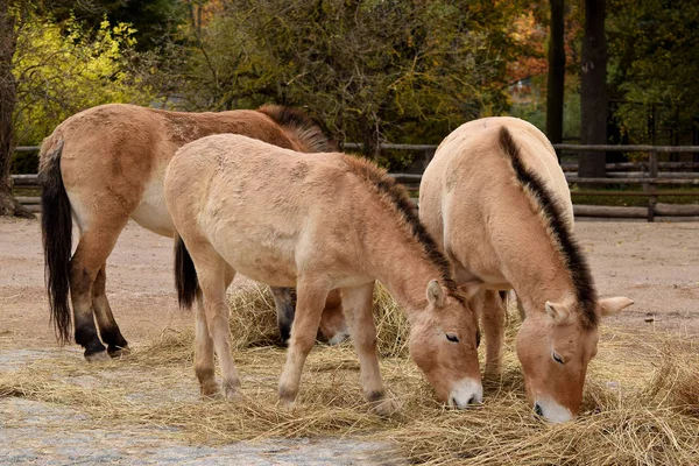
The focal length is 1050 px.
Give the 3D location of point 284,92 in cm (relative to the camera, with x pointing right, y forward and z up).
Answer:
(-100, 1617, 217)

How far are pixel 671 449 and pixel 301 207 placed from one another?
2.17m

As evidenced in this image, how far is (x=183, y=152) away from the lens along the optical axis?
20.1 ft

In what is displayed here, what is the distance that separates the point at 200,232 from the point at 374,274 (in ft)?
3.85

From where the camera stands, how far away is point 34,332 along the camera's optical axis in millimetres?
8352

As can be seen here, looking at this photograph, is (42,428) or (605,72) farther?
(605,72)

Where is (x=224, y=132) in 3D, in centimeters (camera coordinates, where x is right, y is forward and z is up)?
(-95, 791, 76)

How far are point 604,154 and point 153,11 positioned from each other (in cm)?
1237

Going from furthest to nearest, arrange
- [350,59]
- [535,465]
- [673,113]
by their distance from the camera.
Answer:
[673,113] → [350,59] → [535,465]

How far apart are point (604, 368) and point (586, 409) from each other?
1550mm

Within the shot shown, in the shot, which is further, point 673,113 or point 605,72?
point 673,113

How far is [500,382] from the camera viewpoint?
5.84 m

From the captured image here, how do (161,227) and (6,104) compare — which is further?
(6,104)

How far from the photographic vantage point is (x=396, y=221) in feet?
17.3

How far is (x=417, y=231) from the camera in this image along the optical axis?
17.1 ft

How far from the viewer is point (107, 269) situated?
11.8m

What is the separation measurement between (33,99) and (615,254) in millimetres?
9061

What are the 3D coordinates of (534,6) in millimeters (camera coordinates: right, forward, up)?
(4974, 28172, 6103)

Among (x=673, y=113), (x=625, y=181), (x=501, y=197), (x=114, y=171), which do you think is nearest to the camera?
(x=501, y=197)

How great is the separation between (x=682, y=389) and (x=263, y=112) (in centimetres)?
449

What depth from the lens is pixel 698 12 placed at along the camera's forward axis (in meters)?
23.0

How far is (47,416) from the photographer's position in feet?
17.8

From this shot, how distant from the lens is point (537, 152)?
6273mm
